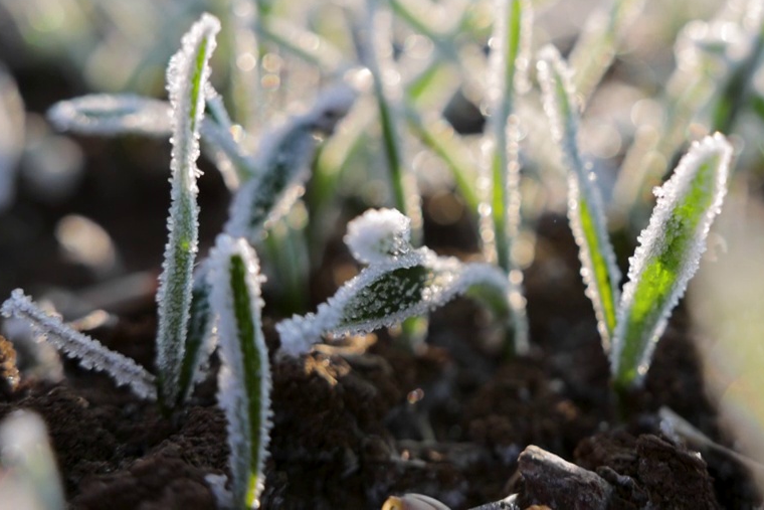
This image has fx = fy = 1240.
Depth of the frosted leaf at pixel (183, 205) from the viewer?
About 7.5 in
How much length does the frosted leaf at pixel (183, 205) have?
About 2.4 in
